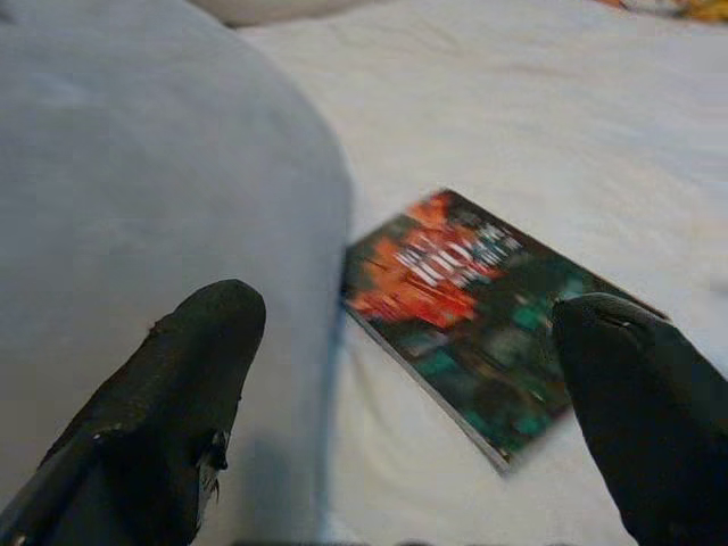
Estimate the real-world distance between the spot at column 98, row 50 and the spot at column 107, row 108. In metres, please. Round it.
approx. 0.04 meters
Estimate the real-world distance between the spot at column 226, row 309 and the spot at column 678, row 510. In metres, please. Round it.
approx. 0.08 meters
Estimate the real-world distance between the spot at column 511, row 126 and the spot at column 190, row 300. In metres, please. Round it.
approx. 0.51 meters
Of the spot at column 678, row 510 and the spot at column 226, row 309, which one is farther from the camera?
the spot at column 226, row 309
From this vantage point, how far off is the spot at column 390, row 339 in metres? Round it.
approx. 0.31 meters
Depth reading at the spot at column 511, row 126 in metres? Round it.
approx. 0.53 meters
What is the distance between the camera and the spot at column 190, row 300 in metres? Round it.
approx. 0.09 meters
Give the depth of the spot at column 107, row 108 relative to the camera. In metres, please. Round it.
approx. 0.18 meters
